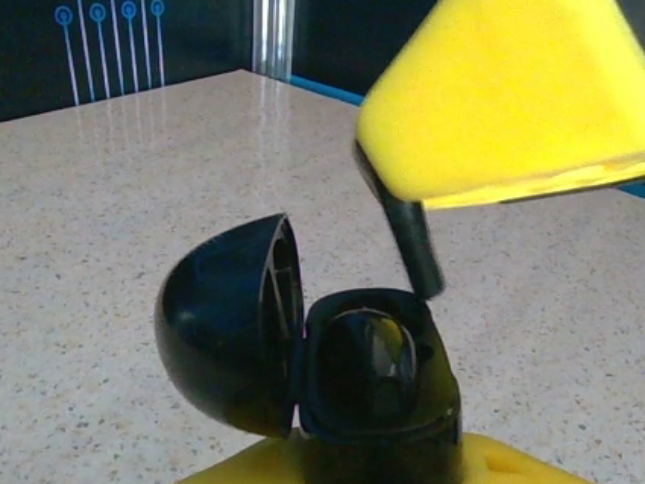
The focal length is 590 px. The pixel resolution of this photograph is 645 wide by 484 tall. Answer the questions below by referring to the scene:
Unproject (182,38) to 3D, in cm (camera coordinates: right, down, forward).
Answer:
(-16.1, -23.7, 70.9)

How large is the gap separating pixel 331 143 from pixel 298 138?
3.3cm

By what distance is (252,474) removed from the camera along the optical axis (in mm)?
72

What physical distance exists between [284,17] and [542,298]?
55.1 centimetres

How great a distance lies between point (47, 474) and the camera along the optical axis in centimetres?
25.0

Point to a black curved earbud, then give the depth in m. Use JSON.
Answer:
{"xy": [415, 245], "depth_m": 0.089}

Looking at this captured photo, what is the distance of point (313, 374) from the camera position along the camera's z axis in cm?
7.2

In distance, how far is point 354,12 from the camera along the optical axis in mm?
735

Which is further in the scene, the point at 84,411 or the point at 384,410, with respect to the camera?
the point at 84,411

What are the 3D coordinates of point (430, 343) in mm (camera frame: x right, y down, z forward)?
(15, 14, 79)

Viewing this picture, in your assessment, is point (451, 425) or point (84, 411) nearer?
point (451, 425)

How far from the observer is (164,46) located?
69.1 cm

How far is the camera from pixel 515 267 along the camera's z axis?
41.7 cm

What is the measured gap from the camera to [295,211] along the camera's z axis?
1.531 feet

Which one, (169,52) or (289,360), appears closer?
(289,360)

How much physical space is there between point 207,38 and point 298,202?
358 millimetres

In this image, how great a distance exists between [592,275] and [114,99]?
50.7cm

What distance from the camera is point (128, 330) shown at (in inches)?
13.03
